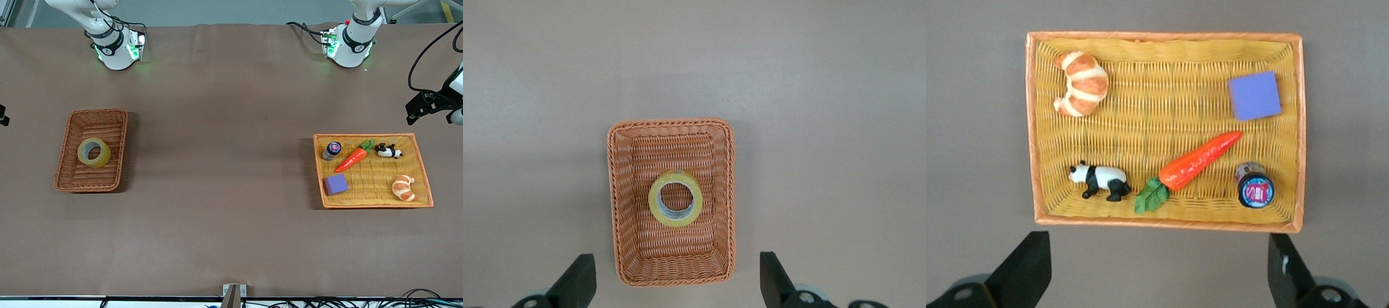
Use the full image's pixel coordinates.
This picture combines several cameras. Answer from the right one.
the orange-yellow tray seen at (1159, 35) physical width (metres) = 0.279
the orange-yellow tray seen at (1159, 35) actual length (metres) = 0.399
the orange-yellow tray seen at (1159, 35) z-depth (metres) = 0.523
